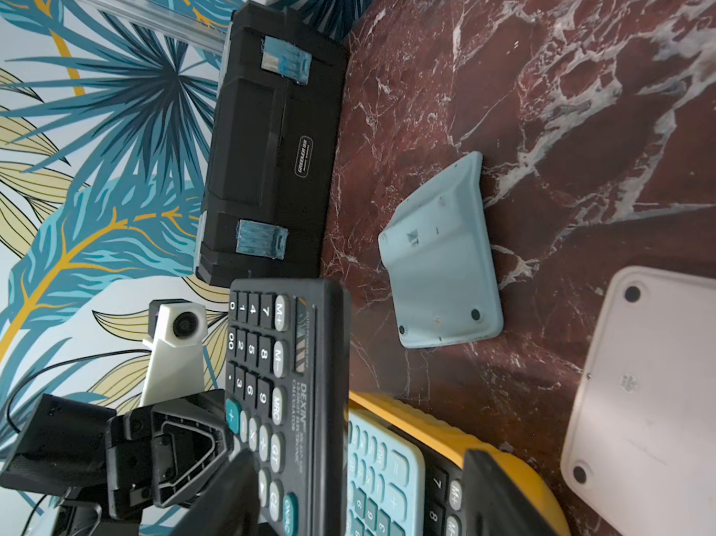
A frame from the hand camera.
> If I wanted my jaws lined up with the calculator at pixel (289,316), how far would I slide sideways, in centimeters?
Roughly 3.4 cm left.
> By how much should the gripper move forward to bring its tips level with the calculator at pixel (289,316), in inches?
I'd say 3.2 in.
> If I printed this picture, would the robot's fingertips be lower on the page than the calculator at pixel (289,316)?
Yes.
